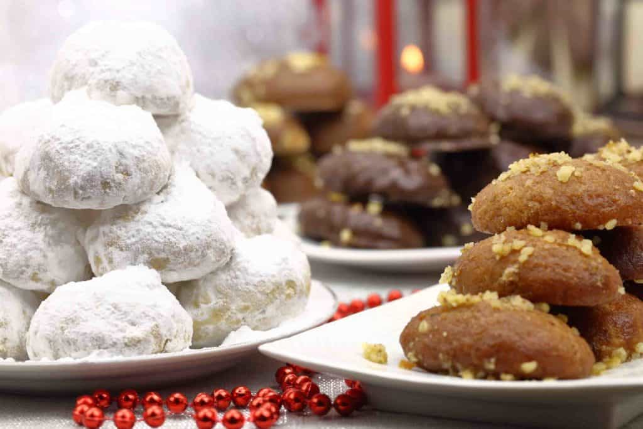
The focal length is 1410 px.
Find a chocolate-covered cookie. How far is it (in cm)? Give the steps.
Position in the image: (384, 175)
Opposite edges: (319, 161), (459, 198)
Apparent size = √((459 − 319)² + (198 − 161)²) = 145 px
Actual size ≈ 7.5 cm
Distance = focal length × actual size / apparent size = 1410 × 7.5 / 145 = 72.9 cm
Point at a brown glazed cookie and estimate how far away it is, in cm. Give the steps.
Position in the image: (494, 341)
Opposite edges: (404, 329), (591, 352)
Apparent size = √((591 − 404)² + (352 − 329)²) = 188 px
Actual size ≈ 5.8 cm
Distance = focal length × actual size / apparent size = 1410 × 5.8 / 188 = 43.5 cm
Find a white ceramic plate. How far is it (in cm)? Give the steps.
Position in the image: (374, 255)
Opposite edges: (280, 218), (454, 260)
Apparent size = √((454 − 280)² + (260 − 218)²) = 179 px
Actual size ≈ 8.7 cm
Distance = focal length × actual size / apparent size = 1410 × 8.7 / 179 = 68.5 cm
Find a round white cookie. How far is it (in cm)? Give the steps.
Position in the image: (110, 318)
Opposite edges: (29, 326), (185, 311)
Apparent size = √((185 − 29)² + (326 − 311)²) = 157 px
Actual size ≈ 5.1 cm
Distance = focal length × actual size / apparent size = 1410 × 5.1 / 157 = 45.8 cm
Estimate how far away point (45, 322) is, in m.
0.463
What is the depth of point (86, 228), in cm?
49.0
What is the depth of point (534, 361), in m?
0.424
